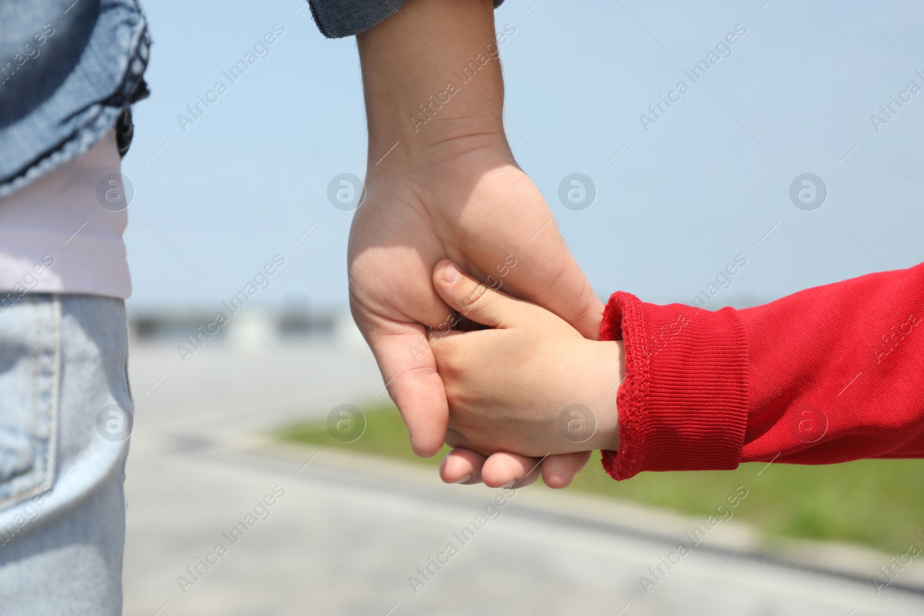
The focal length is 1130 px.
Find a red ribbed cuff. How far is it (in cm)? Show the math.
Location: (677, 387)
Opposite edges: (670, 304), (685, 468)
Span in the image = √((685 - 670)² + (468 - 304)²) = 165 px
Real span ≈ 7.0 cm
Depth = focal length · real span / span in the image = 1130 · 7.0 / 165 = 47.9 cm
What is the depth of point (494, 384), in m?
0.498
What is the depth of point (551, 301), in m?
0.514
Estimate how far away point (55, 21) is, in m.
0.364
